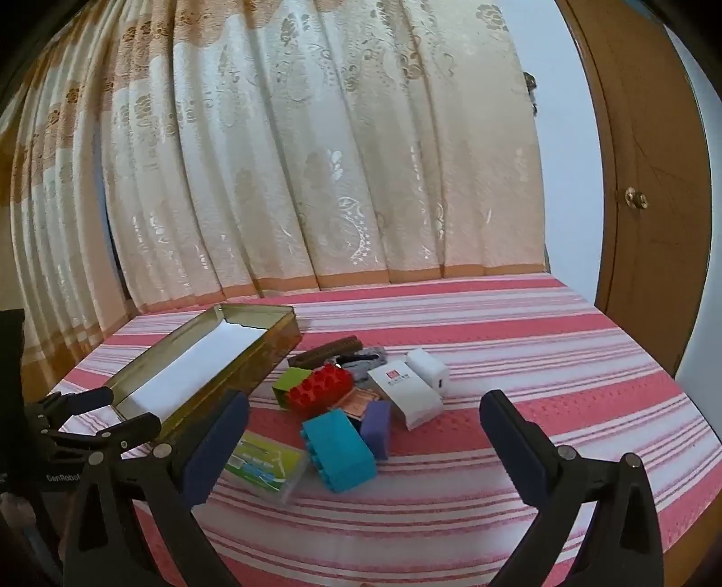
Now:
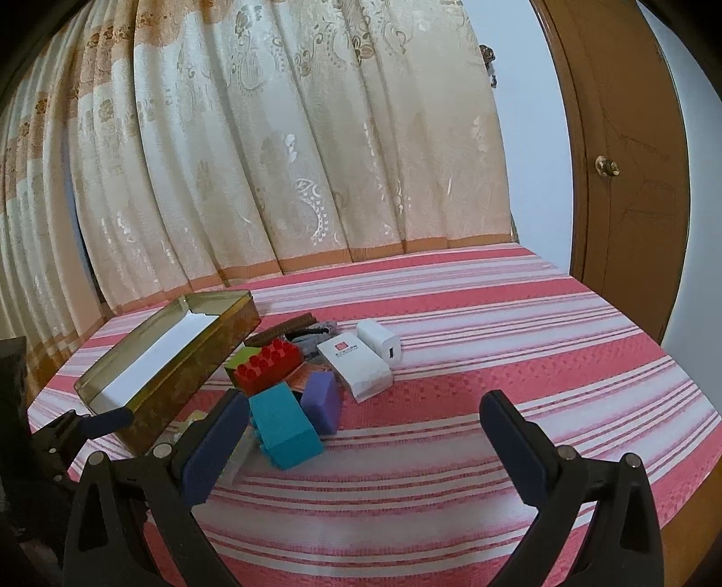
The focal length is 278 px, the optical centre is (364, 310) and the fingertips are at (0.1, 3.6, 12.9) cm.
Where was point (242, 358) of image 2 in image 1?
[293, 381]
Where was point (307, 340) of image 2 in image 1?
[358, 366]
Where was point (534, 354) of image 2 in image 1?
[567, 389]
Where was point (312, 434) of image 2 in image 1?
[371, 461]
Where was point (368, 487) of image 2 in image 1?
[420, 510]
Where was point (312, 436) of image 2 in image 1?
[370, 462]
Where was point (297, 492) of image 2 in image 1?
[351, 514]
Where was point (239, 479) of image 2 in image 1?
[292, 501]
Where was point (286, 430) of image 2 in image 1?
[347, 456]
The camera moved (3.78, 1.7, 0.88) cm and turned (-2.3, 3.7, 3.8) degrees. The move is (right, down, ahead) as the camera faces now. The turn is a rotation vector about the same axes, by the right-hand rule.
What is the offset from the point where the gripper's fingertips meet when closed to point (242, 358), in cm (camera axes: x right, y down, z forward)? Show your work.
Same point in image 1: (293, 381)
Lens distortion: too large to triangulate
Estimated depth: about 27.3 cm
Right of the camera: about -13.1 cm
Down from the camera: about 5.1 cm
From the fingertips = (right, down, depth) - fingertips = (-13.1, 5.1, 27.3) - (0.1, 3.6, 12.9) = (-13.2, 1.5, 14.4) cm
Between the fingers? no
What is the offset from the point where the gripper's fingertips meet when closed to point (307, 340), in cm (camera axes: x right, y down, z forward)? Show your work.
Same point in image 1: (358, 366)
Lens distortion: small
Without the rotation = (358, 366) rotated by (2.3, -3.7, -3.8) degrees = (343, 355)
Parallax in x = 343 - 307 = 36 px
Pixels from centre = 343 - 364 = -21 px
Depth = (focal length * move right - pixels from centre * move ahead) / parallax = (278 * 3.78 - (-21) * 0.88) / 36 = (1050.84 - (-18.48)) / 36 = 1069.32 / 36 = 29.7 cm
Right of the camera: about -6.3 cm
Down from the camera: about 3.2 cm
From the fingertips = (right, down, depth) - fingertips = (-6.3, 3.2, 29.7) - (0.1, 3.6, 12.9) = (-6.4, -0.4, 16.8) cm
Between the fingers? no
